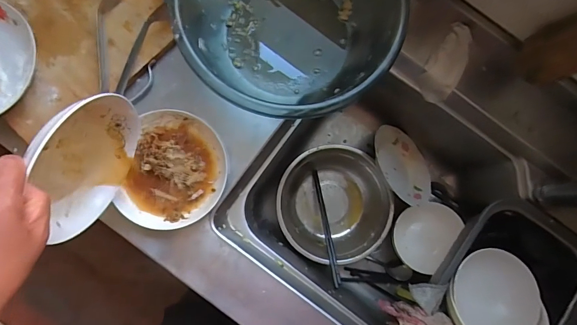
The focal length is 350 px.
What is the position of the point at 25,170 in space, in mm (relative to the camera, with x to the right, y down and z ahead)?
(-222, 7, 298)

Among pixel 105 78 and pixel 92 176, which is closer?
pixel 92 176

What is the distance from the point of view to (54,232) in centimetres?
39.2

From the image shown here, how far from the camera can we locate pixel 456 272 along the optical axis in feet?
1.954

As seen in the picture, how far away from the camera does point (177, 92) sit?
1.845ft

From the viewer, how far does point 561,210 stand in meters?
0.647

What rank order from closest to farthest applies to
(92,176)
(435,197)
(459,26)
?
(92,176) < (459,26) < (435,197)

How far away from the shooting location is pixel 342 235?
0.763 metres

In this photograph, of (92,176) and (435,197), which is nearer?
(92,176)

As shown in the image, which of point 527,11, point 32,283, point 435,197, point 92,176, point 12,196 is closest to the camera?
point 12,196

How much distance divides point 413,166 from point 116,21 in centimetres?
62.4

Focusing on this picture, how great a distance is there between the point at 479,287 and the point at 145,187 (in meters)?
0.573

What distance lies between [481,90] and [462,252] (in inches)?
11.06

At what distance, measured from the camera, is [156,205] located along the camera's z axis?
20.71 inches

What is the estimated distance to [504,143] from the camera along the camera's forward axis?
625 millimetres

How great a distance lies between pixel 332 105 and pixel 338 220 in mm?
395

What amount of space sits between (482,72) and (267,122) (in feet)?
1.248

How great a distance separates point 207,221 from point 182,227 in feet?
0.123

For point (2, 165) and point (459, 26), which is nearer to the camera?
point (2, 165)

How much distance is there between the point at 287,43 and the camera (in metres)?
0.568

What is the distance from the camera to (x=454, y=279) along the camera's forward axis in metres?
0.593

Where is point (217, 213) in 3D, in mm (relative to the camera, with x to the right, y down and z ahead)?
(-111, 79, 555)

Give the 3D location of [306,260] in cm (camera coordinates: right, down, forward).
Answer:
(3.4, 18.9, 67.7)
